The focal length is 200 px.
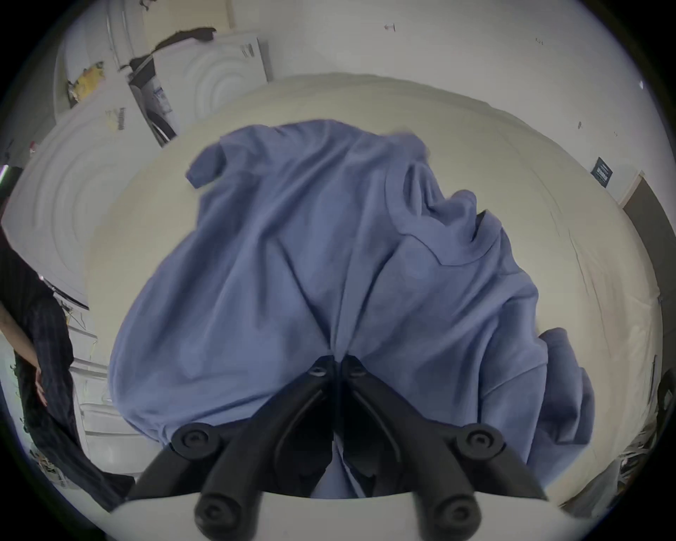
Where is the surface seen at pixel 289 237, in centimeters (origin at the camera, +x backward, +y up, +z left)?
(-16.3, 2.8, 4.1)

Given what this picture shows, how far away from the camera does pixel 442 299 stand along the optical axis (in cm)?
14.3

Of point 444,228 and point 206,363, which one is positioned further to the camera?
point 444,228

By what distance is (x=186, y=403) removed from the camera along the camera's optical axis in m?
0.104

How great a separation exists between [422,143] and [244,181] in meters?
0.246

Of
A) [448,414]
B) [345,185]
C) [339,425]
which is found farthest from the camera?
[345,185]

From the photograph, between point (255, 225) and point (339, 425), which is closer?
point (339, 425)

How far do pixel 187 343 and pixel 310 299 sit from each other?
0.111 m

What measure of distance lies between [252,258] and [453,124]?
0.445 meters

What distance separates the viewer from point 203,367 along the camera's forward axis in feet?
0.391

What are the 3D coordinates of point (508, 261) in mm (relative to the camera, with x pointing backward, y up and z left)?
(-150, 10, -167)

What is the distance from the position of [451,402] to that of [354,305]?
10.6 cm

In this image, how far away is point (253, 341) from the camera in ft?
0.422

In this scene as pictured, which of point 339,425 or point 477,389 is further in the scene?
point 477,389

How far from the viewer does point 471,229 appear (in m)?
0.165

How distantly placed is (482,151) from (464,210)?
21.7cm

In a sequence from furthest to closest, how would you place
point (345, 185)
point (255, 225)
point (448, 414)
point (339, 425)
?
point (345, 185), point (255, 225), point (448, 414), point (339, 425)

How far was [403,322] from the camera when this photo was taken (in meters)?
0.138

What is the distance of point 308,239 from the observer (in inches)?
6.39

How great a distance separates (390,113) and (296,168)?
26.2 centimetres

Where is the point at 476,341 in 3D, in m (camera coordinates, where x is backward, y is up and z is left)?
(-0.128, -0.055, -0.109)

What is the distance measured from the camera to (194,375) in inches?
4.57

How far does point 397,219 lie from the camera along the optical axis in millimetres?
165
